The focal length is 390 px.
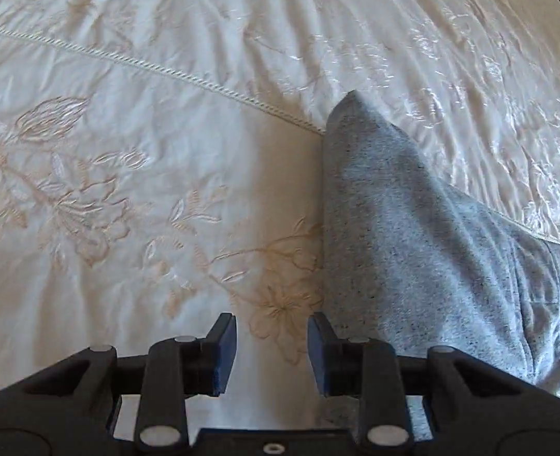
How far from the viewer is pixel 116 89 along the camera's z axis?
239 millimetres

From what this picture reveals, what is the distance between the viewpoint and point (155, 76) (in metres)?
0.255

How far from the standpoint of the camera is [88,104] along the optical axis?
22.7 centimetres

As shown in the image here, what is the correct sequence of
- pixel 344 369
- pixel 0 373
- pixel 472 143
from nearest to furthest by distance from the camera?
pixel 344 369
pixel 0 373
pixel 472 143

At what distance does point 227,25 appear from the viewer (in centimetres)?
30.0

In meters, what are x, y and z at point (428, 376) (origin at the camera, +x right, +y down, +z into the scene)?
(0.039, 0.039, 0.089)

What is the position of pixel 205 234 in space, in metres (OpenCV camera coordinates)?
(-0.045, 0.004, 0.229)

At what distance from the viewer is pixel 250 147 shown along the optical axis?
0.263 metres

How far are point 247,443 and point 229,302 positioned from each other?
162mm

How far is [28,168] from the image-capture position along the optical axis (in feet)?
0.647

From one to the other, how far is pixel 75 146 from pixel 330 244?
0.172 metres

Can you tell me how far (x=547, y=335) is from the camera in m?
0.302

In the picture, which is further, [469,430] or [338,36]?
[338,36]

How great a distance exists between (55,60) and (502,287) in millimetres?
400

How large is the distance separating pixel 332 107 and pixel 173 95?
5.16 inches

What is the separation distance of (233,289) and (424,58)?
1.178 feet

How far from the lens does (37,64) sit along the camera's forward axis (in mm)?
220

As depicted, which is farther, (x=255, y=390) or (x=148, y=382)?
(x=255, y=390)

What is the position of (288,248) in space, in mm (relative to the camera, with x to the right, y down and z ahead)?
(6, 13, 246)

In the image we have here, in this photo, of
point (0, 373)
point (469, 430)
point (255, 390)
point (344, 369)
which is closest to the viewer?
point (469, 430)

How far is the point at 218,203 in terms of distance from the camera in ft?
0.784

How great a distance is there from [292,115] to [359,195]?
3.63 inches

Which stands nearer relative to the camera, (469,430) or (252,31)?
(469,430)
